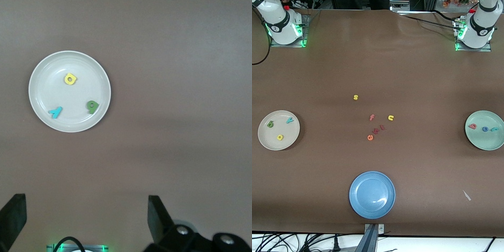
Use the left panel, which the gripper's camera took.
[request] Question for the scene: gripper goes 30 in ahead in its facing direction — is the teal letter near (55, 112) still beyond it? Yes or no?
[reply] no
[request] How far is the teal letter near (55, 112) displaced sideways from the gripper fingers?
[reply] 4.1 in left
